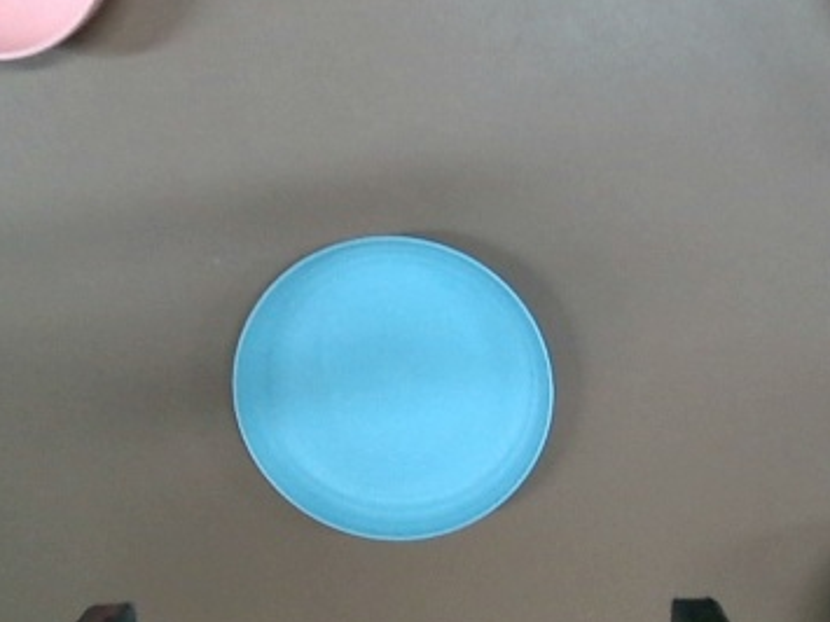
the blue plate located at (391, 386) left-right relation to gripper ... Left.
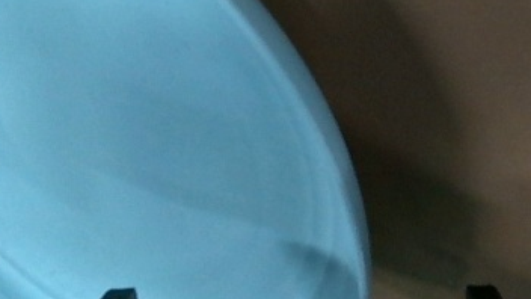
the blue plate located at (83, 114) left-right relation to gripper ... Left.
